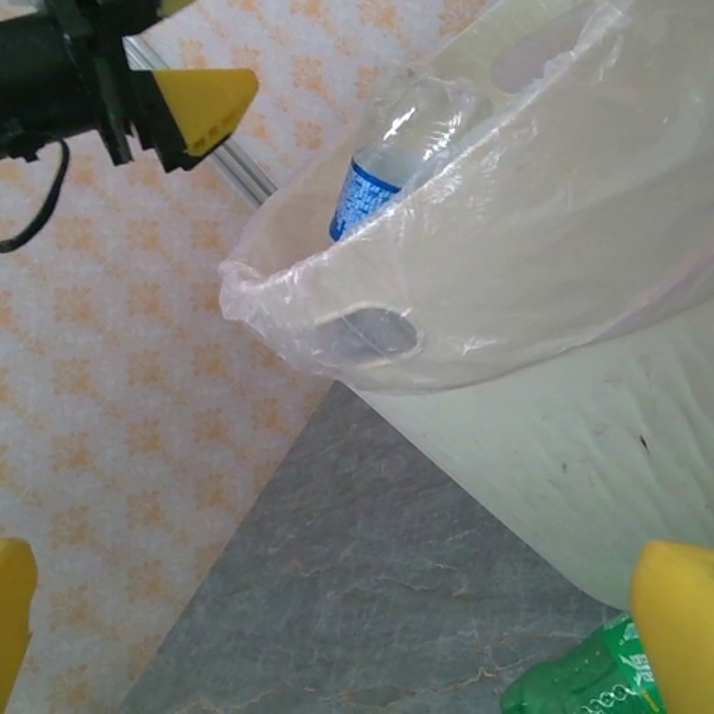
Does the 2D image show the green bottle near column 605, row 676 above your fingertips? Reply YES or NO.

NO

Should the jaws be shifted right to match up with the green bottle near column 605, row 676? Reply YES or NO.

YES

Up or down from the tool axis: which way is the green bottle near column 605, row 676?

down

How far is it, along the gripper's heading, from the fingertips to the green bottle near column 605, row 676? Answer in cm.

11.5 centimetres

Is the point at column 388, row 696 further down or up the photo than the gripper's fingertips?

down

